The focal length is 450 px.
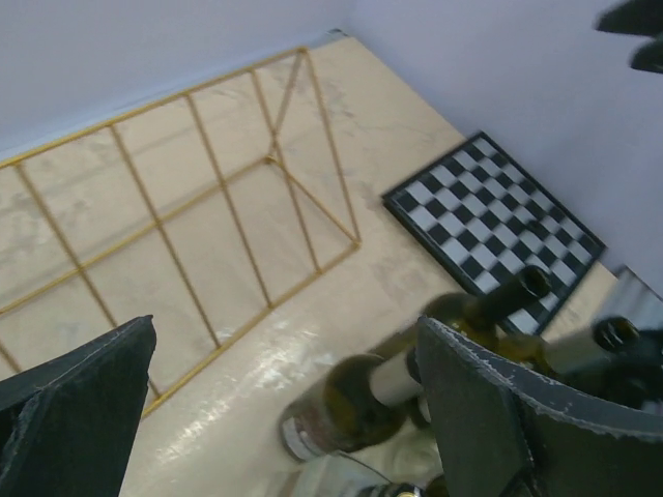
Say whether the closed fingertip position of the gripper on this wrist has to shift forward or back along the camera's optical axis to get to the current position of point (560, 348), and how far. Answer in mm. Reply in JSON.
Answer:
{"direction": "forward", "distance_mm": 231}

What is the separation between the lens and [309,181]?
70.4cm

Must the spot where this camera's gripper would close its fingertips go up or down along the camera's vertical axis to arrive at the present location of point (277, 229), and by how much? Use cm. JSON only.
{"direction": "up", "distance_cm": 5.3}

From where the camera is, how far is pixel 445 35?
33.13 inches

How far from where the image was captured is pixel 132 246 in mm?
557

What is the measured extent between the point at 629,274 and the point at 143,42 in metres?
0.901

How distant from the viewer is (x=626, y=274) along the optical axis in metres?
0.824

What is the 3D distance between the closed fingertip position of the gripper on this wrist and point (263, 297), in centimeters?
44.1

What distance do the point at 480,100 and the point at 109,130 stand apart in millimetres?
657

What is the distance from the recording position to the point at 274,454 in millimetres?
490

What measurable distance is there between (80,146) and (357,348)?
476 millimetres

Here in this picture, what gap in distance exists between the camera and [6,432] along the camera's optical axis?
7.1 cm

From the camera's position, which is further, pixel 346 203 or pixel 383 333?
pixel 346 203

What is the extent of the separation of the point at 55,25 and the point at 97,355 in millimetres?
576

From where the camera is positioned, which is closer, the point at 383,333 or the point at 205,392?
the point at 205,392

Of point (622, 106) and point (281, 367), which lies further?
point (622, 106)

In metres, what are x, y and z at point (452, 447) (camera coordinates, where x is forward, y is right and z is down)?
(0.114, 0.031, 0.051)

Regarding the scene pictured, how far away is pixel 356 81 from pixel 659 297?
26.80 inches

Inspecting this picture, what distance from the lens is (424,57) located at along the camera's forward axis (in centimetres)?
89.2

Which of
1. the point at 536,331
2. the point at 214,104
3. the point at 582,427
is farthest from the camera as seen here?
the point at 214,104

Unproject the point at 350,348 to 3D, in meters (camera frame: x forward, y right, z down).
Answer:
(0.585, 0.024, 0.131)

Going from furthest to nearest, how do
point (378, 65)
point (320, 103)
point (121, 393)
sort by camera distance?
point (378, 65) > point (320, 103) > point (121, 393)

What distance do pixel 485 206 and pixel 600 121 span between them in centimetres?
22.3

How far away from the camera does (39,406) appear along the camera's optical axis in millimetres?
80

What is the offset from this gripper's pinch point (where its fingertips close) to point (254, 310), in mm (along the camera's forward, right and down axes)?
(420, -84, 54)

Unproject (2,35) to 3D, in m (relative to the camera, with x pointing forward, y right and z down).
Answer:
(0.480, -0.371, -0.240)

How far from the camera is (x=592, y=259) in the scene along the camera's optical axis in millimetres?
794
